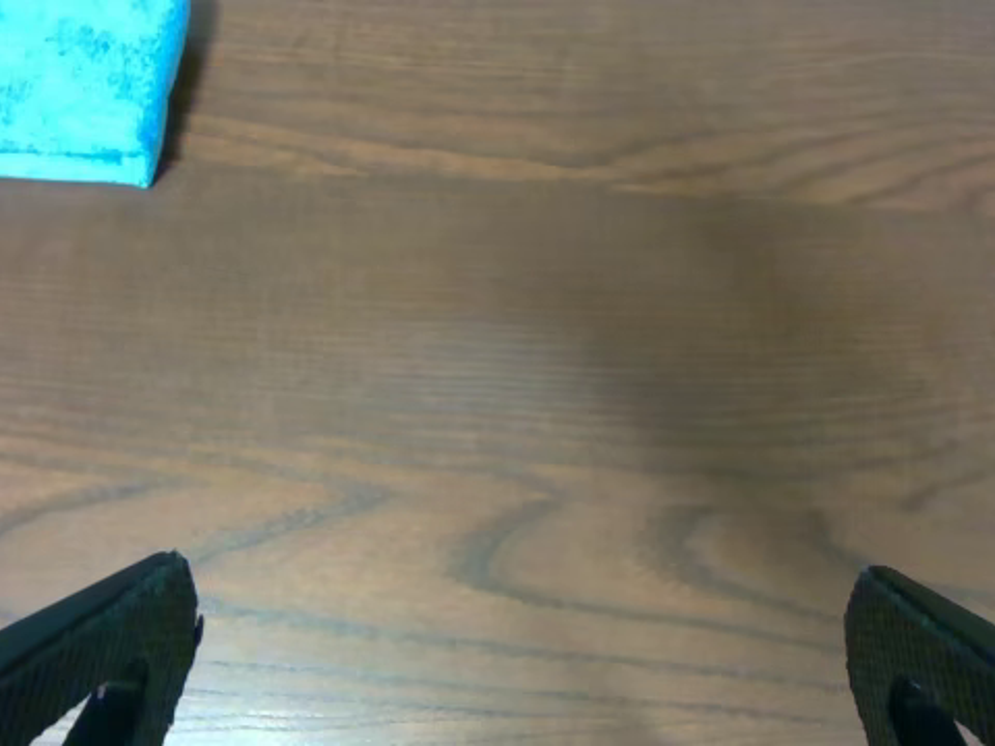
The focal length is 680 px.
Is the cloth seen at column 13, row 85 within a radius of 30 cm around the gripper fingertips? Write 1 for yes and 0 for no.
0
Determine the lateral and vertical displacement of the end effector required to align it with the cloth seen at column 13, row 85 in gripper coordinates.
26.4 cm to the left and 6.2 cm up
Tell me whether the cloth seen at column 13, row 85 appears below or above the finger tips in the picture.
above
